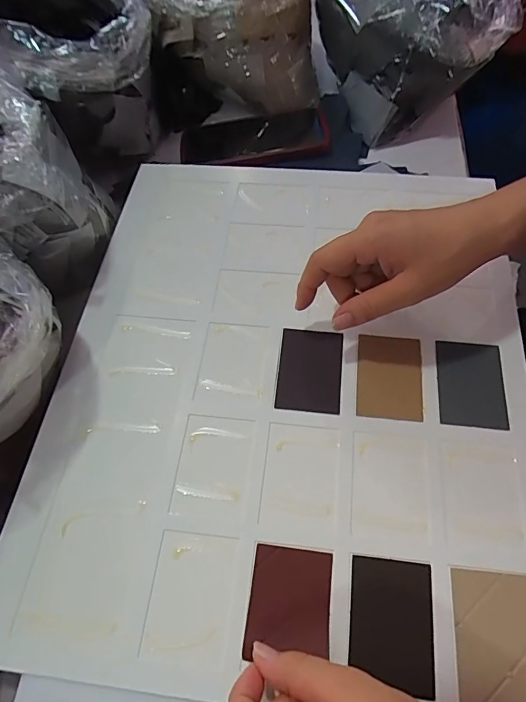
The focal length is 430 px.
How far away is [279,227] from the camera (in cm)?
39.6

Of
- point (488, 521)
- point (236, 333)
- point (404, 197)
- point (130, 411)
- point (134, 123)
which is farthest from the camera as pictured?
point (134, 123)

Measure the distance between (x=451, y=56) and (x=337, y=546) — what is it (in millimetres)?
495

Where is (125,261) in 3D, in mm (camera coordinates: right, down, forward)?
(-123, -80, 388)

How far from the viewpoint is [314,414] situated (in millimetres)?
310

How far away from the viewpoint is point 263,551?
0.876 feet

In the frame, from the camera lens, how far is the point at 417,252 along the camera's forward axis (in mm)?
268

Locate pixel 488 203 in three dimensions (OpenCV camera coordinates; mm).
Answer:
(154, -100, 289)

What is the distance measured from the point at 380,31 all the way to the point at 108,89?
0.959ft

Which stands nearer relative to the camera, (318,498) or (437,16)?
(318,498)

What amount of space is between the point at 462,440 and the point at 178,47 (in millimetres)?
522

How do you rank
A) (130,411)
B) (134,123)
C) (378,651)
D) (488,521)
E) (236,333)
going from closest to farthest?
(378,651) < (488,521) < (130,411) < (236,333) < (134,123)

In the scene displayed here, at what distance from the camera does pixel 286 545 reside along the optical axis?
0.882 feet

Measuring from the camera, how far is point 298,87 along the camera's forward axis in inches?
20.52

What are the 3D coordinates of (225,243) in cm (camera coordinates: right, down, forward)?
(-3.4, -9.7, 38.9)

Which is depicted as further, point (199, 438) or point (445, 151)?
point (445, 151)

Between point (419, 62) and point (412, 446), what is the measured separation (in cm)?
41.1

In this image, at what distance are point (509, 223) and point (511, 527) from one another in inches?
7.69

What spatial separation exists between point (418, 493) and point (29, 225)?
1.126ft

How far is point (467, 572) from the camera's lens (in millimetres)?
256

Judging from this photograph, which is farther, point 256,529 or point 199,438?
point 199,438

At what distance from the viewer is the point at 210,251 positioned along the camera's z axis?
387mm

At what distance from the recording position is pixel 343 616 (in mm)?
249
